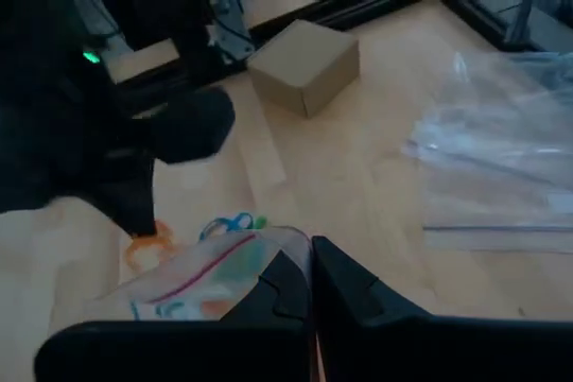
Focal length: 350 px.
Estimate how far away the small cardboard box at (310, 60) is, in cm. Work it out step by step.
True span ≈ 12.4 cm
Edge pixels: (268, 99), (341, 32)
Span in the image = √((341 - 268)² + (99 - 32)²) = 99 px
Distance from the camera = focal length × true span / span in the image = 350 × 12.4 / 99 = 43.8 cm
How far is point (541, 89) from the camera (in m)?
0.36
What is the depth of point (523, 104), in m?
0.36
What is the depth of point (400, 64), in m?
0.46
